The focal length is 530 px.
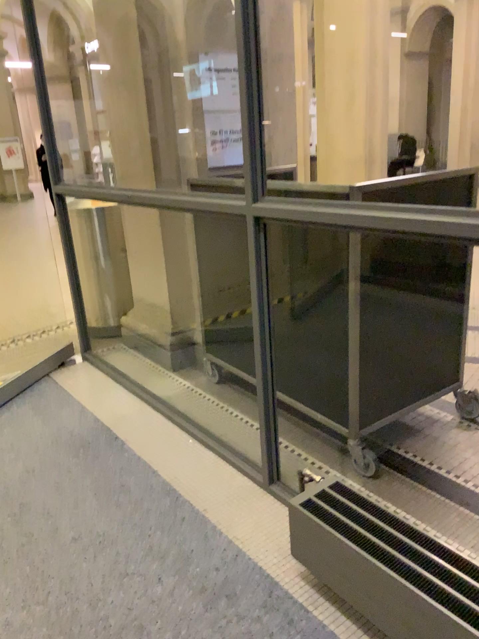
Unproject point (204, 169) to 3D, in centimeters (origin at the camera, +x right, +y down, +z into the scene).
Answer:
(-20, -85, 313)

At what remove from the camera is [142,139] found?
10.5 feet

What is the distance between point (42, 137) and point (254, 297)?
201 cm

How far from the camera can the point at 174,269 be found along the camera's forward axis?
3.34 meters

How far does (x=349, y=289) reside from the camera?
2.00 metres

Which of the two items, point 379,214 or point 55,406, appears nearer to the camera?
point 379,214

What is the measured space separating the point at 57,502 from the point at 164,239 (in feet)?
5.75

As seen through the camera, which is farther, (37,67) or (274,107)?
(274,107)

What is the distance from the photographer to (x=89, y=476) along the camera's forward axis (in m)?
2.29

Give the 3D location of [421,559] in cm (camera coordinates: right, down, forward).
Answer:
(47, 63, 135)

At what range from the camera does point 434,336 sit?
2.43 m

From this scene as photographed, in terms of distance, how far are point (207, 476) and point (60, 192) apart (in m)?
2.06

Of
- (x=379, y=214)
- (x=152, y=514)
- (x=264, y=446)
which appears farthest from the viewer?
(x=264, y=446)

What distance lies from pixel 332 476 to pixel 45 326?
297cm

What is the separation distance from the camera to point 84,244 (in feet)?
12.6

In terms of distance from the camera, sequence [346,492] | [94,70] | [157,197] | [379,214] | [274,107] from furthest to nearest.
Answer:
[274,107] > [94,70] > [157,197] > [346,492] > [379,214]

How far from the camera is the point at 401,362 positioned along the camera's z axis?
232cm

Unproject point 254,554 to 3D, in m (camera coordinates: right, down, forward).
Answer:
(0.05, 0.82, 1.80)

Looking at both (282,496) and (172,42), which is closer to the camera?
(282,496)

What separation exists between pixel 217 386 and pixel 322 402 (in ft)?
2.82

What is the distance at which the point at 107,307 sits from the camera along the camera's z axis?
3941mm

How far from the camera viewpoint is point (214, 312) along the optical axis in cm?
292

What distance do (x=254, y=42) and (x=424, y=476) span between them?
1.75 m
